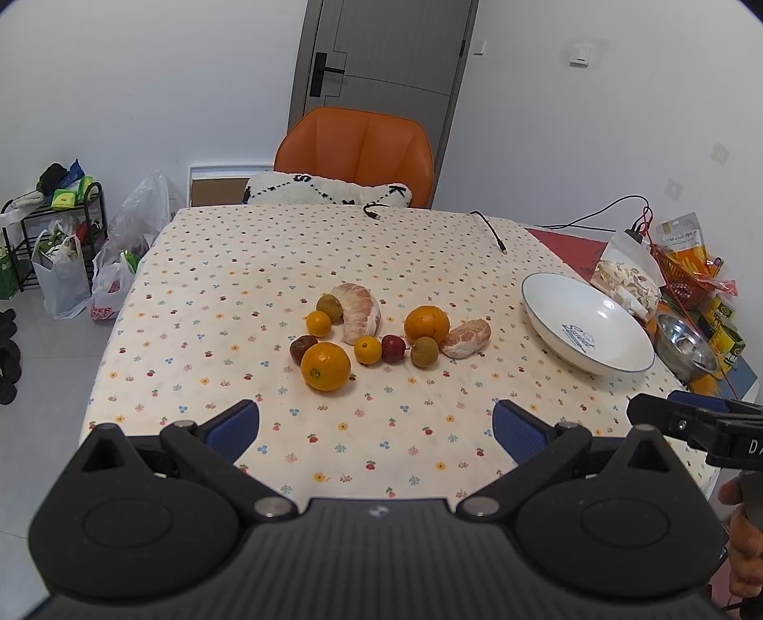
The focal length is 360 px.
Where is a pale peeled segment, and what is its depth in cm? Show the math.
Pixel: (361, 311)
Opposite edges: (343, 315), (379, 306)
Apparent size = √((379 - 343)² + (315 - 306)²) = 37 px
Real size ≈ 3.8 cm
Depth = focal length × real size / apparent size = 360 × 3.8 / 37 = 37.0 cm
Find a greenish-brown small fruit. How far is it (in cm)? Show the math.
Pixel: (425, 352)
Opposite edges: (419, 367), (429, 337)
Apparent size = √((429 - 419)² + (367 - 337)²) = 32 px
Real size ≈ 2.9 cm
Depth = focal length × real size / apparent size = 360 × 2.9 / 32 = 32.6 cm
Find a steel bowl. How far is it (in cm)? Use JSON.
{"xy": [671, 345], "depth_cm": 38.1}
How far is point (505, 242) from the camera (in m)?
0.654
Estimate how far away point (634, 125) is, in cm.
78.8
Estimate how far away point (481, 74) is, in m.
1.457
